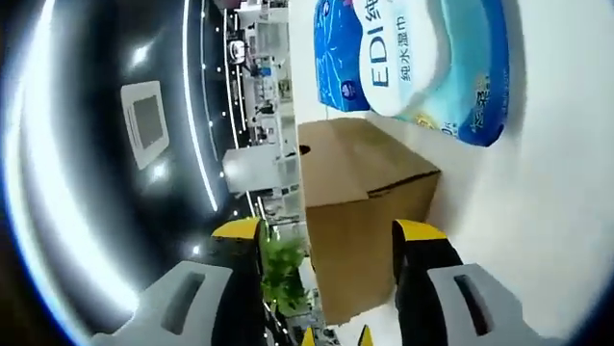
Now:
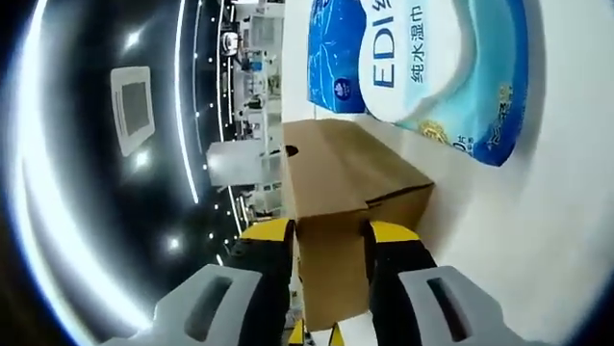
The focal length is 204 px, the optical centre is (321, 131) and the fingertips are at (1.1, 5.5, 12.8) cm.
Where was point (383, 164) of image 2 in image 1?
[390, 155]
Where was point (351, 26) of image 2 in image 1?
[351, 33]
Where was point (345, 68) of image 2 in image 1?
[349, 72]
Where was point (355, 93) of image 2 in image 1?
[359, 93]
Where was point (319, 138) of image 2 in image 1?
[332, 136]
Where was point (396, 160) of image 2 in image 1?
[403, 151]
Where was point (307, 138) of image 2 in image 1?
[320, 137]
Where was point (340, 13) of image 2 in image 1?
[340, 21]
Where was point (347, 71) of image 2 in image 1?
[351, 74]
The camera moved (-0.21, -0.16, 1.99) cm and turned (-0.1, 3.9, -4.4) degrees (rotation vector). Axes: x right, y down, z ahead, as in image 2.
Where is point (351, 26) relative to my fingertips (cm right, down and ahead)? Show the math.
Same point in image 1: (351, 33)
Lens distortion: small
Corrected for the turn = (351, 33) rotated by (0.1, -3.9, 4.4) degrees = (344, 35)
Disparity in y = 35 - 26 = 9 px, too small to triangulate
Depth by eye ≈ 15.0 cm
Right of the camera ≈ 2.5 cm
Down from the camera ≈ -8.6 cm
From the fingertips = (right, down, depth) - fingertips = (2.5, -8.6, 15.0) - (1.1, 5.5, 12.8) = (1.4, -14.1, 2.2) cm
Between the fingers? no
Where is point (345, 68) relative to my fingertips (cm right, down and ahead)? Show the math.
Same point in image 1: (349, 72)
Lens distortion: small
Corrected for the turn = (349, 72) rotated by (0.1, -3.9, 4.4) degrees = (339, 74)
Disparity in x = 339 - 345 = -6 px, too small to triangulate
Depth by eye ≈ 15.9 cm
Right of the camera = (x - centre x) * depth / focal length = (345 - 321) * 15.9 / 204 = 1.9 cm
Down from the camera = (y - centre y) * depth / focal length = (68 - 131) * 15.9 / 204 = -4.9 cm
From the fingertips = (right, down, depth) - fingertips = (1.9, -4.9, 15.9) - (1.1, 5.5, 12.8) = (0.8, -10.4, 3.1) cm
Between the fingers? no
